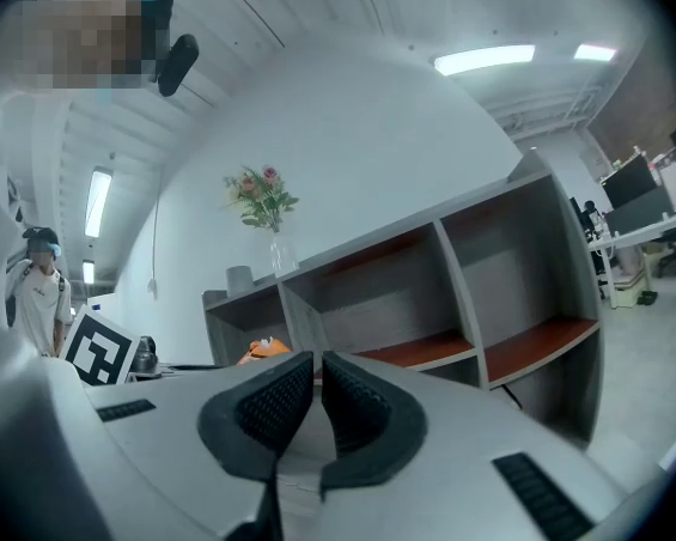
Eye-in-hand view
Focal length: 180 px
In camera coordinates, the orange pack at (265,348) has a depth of 0.211 meters.
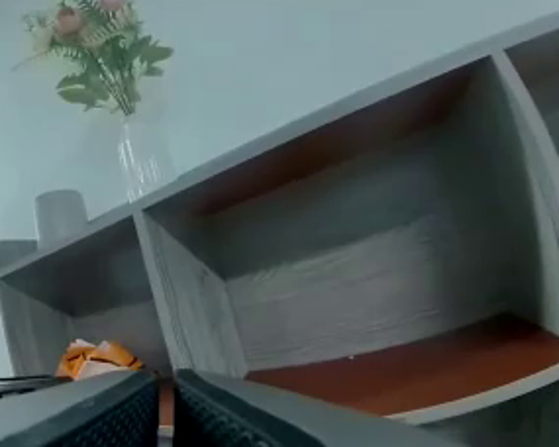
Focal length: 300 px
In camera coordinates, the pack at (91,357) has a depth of 0.291 meters.
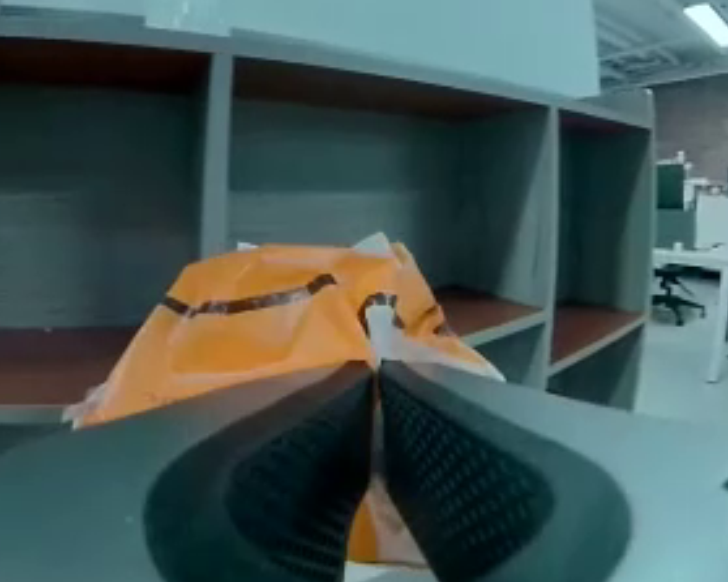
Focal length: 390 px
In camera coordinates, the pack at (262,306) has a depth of 0.127 meters.
